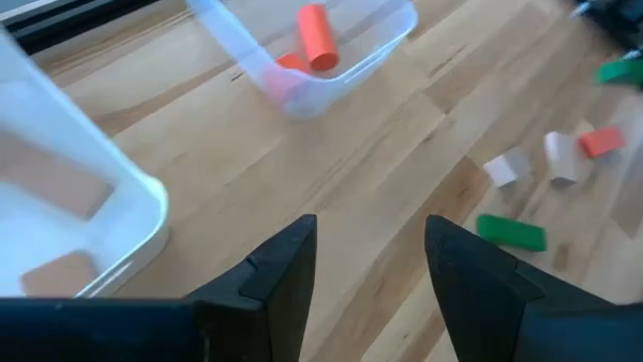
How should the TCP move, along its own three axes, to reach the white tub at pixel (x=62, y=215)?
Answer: 21.4 centimeters to the left, 5.8 centimeters down and 12.5 centimeters forward.
